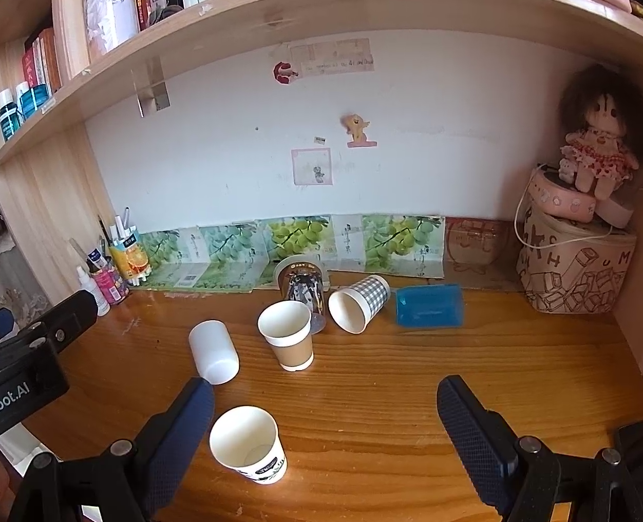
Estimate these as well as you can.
Along the viewing direction, how far away is the spot at (481, 340)? Answer in cm. Roughly is fine. 43cm
Determine the distance from the spot at (481, 340) to the spot at (275, 232). Answer in cm. Roughly is fine. 44cm
Looking at this photo, is the spot at (103, 220) farther from the camera than the spot at (356, 373)? yes
Estimate the camera's range to the spot at (220, 60). Answer in cm. Roughly is fine. 47cm
